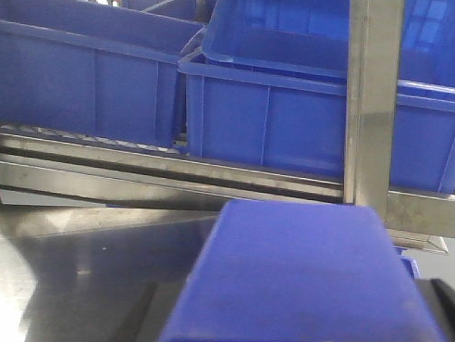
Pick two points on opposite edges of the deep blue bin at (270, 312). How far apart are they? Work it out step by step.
Physical size ≈ 4.2 cm
Endpoints: (172, 312), (429, 312)
Size in pixels = 429 − 172 = 257 px
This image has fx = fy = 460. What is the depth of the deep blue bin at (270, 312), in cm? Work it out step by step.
Depth = focal length × physical size / size in pixels = 460 × 4.2 / 257 = 7.5 cm
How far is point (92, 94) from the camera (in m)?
0.757
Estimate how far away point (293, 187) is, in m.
0.718
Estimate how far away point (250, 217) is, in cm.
10.9
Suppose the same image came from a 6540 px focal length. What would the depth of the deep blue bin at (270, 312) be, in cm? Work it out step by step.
Depth = focal length × physical size / size in pixels = 6540 × 4.2 / 257 = 106.9 cm
